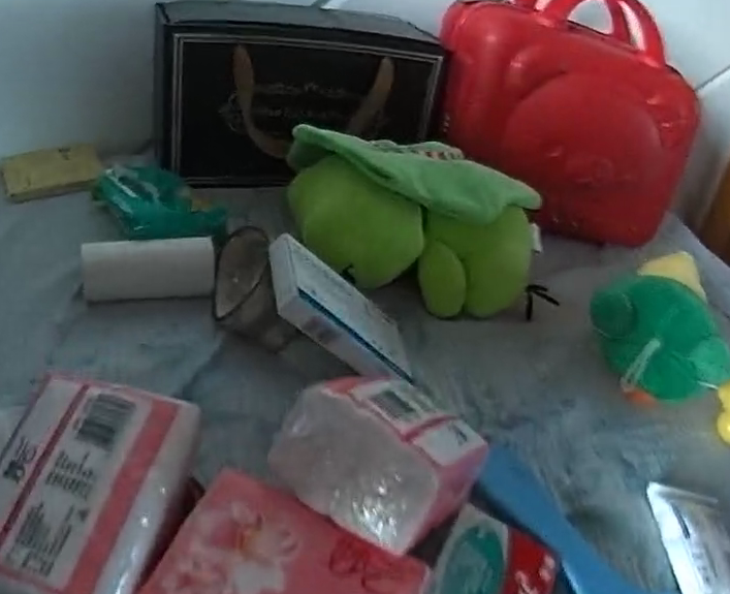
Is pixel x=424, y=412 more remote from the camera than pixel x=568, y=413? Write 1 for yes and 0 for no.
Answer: 0
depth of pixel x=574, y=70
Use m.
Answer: 0.594
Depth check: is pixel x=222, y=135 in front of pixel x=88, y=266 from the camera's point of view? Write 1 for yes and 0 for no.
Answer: 0
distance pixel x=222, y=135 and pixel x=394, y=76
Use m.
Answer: 0.180
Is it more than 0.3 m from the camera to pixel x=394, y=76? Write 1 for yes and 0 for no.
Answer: 1
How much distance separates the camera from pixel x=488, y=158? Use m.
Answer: 0.647
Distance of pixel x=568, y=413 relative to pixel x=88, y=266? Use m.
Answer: 0.385
